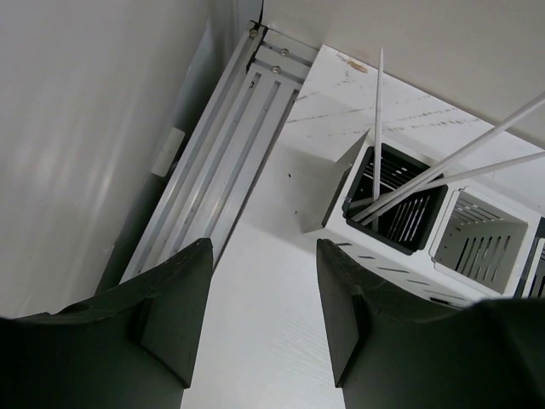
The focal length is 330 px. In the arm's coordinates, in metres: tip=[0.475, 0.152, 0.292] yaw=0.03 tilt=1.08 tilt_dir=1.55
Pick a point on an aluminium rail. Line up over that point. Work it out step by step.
Aluminium rail: pixel (221, 162)
Going straight down, the gripper lands at: (248, 263)
Gap right in the image ~ -0.037 m
Gap up in the image ~ 0.134 m
Image right, in the arm's axes = (cos(yaw), sin(yaw)) = (cos(0.03), sin(0.03)) = (1.000, 0.030)
Image up, in the arm's axes = (-sin(yaw), cos(yaw)) = (-0.030, 1.000)
Move = gap right * image right + gap up * image up = -0.037 * (1.000, 0.030) + 0.134 * (-0.030, 1.000) = (-0.041, 0.133) m
Target = tip + move = (0.475, 0.152) + (-0.041, 0.133) = (0.434, 0.285) m
Length of the move = sqrt((-0.041)**2 + 0.133**2) = 0.139 m
Lined up before moving (within 0.02 m)? 0.139 >= 0.02, so no
